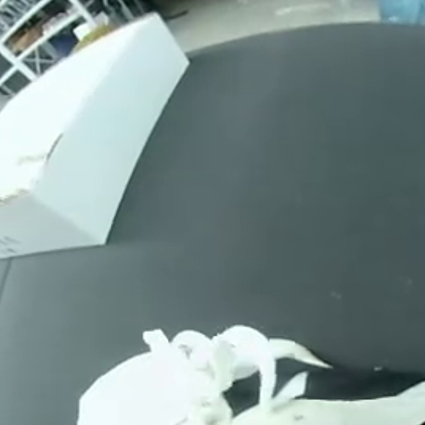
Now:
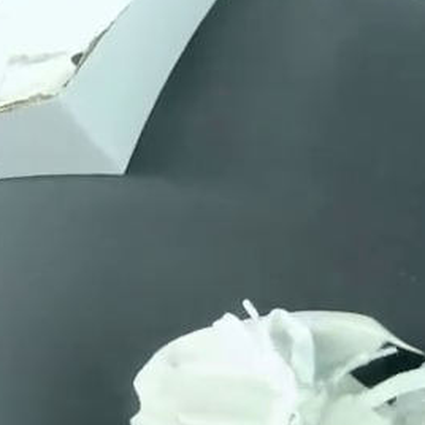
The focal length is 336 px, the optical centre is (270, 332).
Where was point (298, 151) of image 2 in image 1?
[234, 197]
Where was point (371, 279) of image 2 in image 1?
[302, 303]
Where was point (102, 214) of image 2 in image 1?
[92, 278]
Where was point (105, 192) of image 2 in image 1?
[94, 260]
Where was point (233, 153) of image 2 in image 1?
[183, 212]
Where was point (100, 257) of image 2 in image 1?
[89, 312]
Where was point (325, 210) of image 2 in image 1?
[256, 245]
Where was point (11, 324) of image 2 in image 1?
[32, 369]
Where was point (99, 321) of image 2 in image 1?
[87, 363]
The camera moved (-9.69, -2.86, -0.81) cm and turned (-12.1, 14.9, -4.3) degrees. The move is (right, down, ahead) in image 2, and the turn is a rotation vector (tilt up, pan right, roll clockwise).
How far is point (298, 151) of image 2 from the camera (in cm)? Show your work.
Match in image 1: (234, 197)
Lens distortion: too large to triangulate
Estimated depth ≈ 21.2 cm
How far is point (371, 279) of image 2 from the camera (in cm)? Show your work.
Match in image 1: (302, 303)
Lens distortion: too large to triangulate
Estimated depth ≈ 20.9 cm
